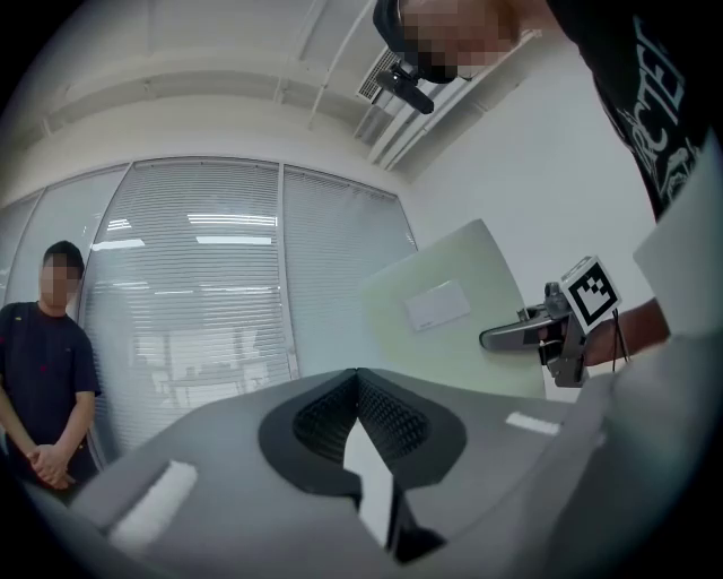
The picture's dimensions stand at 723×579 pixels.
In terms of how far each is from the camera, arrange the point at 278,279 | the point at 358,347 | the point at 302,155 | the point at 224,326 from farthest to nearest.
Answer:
the point at 302,155 > the point at 358,347 > the point at 278,279 > the point at 224,326

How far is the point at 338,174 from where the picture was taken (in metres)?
1.18

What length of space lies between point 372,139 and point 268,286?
2.10 m

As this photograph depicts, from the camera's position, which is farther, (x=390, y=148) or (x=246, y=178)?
(x=390, y=148)

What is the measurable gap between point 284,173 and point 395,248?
96.8cm

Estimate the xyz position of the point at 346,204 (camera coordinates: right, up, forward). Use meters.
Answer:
(-0.109, 0.609, 1.160)

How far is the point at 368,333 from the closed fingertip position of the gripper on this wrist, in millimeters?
853

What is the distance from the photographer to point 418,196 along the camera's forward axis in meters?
1.67

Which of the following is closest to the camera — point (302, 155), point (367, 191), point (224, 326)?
point (224, 326)

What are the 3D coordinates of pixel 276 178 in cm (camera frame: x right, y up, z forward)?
(-54.5, 70.6, 91.6)

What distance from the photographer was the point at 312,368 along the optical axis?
0.74m

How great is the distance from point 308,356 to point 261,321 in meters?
0.27

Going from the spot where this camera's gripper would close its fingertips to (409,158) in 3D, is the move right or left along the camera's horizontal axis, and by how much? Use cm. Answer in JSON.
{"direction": "right", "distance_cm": 59.2}

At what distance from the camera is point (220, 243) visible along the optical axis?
0.67 meters

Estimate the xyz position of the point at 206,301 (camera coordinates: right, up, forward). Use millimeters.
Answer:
(-658, -57, 576)

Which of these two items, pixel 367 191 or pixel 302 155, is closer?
pixel 302 155

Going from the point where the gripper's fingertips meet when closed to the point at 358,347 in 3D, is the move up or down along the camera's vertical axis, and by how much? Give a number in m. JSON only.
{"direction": "down", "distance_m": 0.267}

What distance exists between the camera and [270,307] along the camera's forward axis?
72.0 cm

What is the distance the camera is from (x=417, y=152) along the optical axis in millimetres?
1699

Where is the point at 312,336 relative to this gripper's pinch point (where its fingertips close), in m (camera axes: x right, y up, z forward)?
(-0.242, -0.179, 0.672)

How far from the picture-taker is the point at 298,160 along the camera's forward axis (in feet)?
3.47

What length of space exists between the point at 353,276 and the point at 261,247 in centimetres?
52.3

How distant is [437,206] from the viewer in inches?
59.01

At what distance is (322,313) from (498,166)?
5.955 feet

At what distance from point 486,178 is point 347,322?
164.5 cm

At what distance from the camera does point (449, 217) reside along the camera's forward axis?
55.35 inches

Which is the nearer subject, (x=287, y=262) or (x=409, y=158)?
(x=287, y=262)
